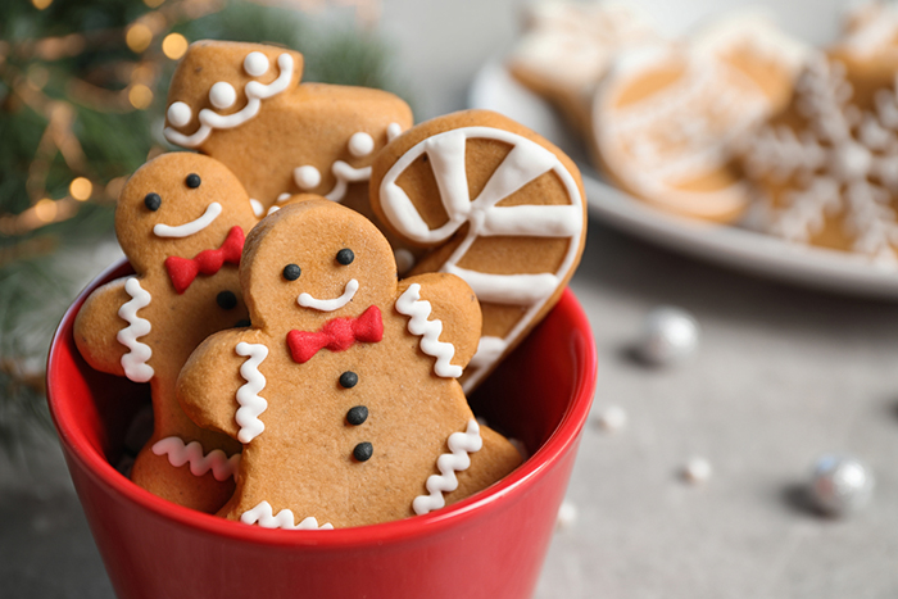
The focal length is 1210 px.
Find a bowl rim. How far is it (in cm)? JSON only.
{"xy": [327, 536], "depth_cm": 22.3}
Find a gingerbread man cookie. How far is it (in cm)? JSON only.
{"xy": [172, 312], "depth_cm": 25.8}
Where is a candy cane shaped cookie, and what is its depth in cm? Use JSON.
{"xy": [486, 218], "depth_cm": 27.1}
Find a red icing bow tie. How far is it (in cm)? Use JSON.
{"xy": [336, 335], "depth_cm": 24.5}
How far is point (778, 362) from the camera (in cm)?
40.3
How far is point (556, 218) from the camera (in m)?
0.27
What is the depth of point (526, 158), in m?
0.26
